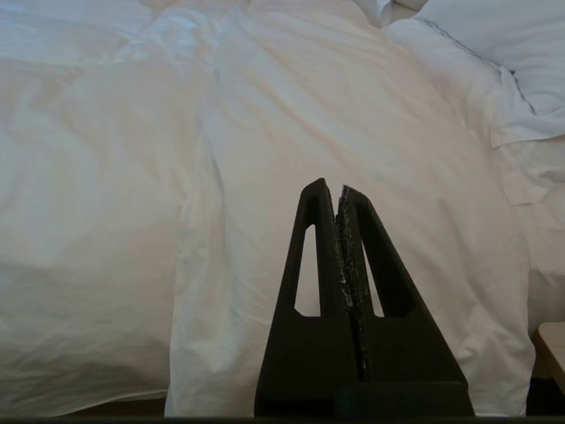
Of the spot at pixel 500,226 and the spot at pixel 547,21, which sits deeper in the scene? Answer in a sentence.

The spot at pixel 547,21 sits farther back.

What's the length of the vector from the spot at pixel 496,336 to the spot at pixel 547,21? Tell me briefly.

Estimated: 48.4 centimetres.

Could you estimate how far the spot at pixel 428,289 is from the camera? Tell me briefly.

37.4 centimetres or so.

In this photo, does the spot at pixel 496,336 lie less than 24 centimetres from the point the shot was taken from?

No

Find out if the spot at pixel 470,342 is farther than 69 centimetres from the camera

No

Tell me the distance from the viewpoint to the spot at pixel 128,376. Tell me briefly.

Depth: 40.8 centimetres.

